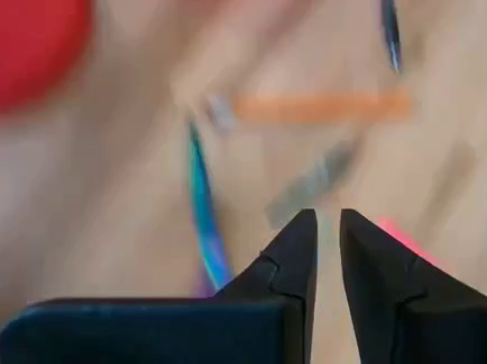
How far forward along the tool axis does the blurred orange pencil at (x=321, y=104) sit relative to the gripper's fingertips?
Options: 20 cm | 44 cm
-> 20 cm
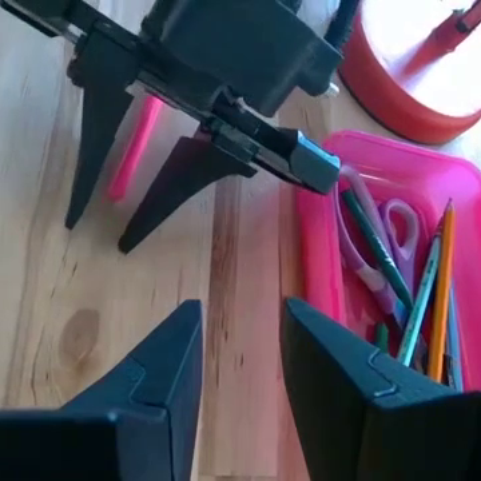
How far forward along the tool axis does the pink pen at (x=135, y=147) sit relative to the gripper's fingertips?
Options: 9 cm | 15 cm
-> 15 cm
